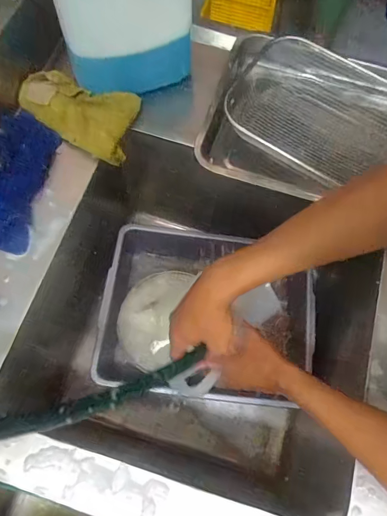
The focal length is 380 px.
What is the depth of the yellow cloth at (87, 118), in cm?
59.0
